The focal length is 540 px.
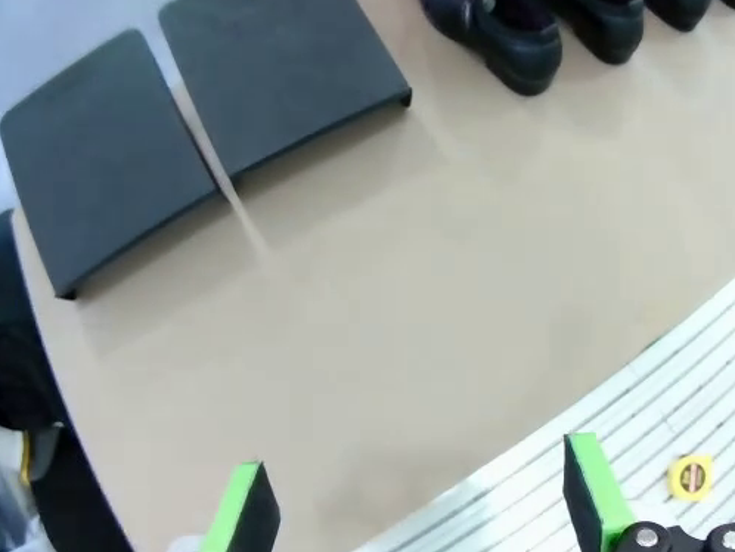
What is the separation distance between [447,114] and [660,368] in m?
0.408

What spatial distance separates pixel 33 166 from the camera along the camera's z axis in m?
0.496

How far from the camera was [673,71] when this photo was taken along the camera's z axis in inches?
22.42

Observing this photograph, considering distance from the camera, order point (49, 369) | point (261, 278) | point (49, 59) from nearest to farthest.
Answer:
point (261, 278), point (49, 369), point (49, 59)

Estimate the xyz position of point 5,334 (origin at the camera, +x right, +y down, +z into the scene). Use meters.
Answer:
(-0.676, 0.096, 0.834)

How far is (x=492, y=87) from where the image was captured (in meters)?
0.579

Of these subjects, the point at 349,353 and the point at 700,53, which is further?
the point at 700,53

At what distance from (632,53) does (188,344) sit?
1.993ft

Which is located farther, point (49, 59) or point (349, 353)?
point (49, 59)

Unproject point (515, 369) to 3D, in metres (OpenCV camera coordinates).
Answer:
(0.139, 0.088, 0.486)

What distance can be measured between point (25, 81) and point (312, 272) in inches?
83.50

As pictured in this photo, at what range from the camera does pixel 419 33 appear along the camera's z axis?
0.612 m

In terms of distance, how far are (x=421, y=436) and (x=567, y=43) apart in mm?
494

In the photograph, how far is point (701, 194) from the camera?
20.39 inches

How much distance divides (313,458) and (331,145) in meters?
0.326

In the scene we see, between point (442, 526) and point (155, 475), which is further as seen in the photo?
point (442, 526)

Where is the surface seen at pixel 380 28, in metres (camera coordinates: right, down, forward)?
(0.011, -0.307, 0.619)

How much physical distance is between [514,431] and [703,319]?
348 millimetres

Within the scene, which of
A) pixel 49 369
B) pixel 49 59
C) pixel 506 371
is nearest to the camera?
pixel 506 371

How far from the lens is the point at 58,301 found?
554 mm

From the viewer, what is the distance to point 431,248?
528 millimetres

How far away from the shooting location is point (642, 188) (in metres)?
0.526

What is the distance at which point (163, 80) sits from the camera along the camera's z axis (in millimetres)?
508
